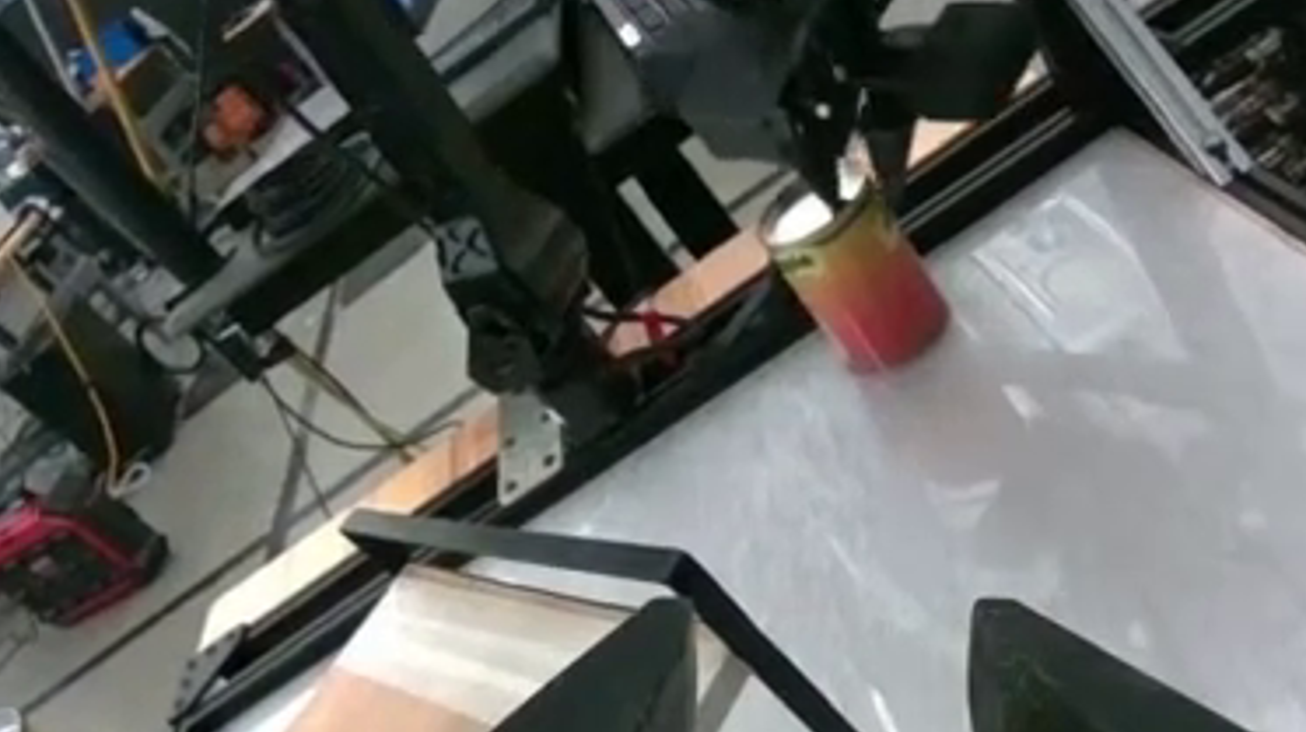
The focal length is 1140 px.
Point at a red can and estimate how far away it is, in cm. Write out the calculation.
Position in the image: (849, 264)
Opposite edges: (806, 194), (908, 358)
Apparent span = sqrt((908 - 806)^2 + (358 - 194)^2) = 193 px
Actual span: about 10.4 cm
Distance from the camera = focal length * actual span / apparent span = 1140 * 10.4 / 193 = 61.4 cm
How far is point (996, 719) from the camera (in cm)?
9.6
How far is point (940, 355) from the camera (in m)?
0.608
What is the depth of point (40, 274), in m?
4.493
